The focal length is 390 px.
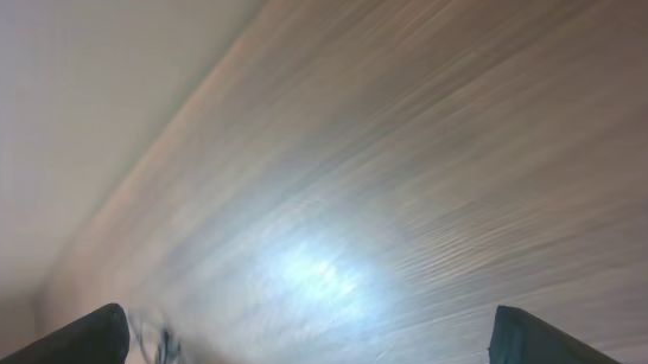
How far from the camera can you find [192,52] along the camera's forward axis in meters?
0.528

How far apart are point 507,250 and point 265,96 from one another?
319mm

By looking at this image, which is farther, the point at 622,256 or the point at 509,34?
the point at 509,34

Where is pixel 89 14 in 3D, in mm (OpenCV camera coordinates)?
(-258, -184, 415)

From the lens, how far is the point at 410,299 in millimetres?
356

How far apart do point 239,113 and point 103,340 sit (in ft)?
1.460

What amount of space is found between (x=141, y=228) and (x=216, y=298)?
22.5cm

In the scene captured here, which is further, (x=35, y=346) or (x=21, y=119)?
(x=21, y=119)

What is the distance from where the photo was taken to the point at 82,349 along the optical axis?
75 mm

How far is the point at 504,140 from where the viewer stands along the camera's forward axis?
30.9 centimetres

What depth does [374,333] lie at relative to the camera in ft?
1.241

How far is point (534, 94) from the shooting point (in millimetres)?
297

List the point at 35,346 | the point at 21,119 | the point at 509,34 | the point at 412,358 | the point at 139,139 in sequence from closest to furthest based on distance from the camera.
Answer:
the point at 35,346 < the point at 509,34 < the point at 412,358 < the point at 21,119 < the point at 139,139

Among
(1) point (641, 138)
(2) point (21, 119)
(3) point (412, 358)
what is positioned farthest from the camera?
(2) point (21, 119)

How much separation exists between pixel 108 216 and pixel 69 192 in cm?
8.0

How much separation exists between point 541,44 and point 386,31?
0.139 meters

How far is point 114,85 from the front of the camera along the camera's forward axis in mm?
523

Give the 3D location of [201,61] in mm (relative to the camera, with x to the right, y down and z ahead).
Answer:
(-175, -173, 545)

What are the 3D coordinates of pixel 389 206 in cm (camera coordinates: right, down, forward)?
(6.3, 2.4, 37.1)

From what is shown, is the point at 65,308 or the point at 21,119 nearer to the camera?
the point at 21,119

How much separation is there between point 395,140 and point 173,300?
43.9 centimetres

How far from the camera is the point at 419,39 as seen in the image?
0.355 meters

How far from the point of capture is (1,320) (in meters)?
0.963
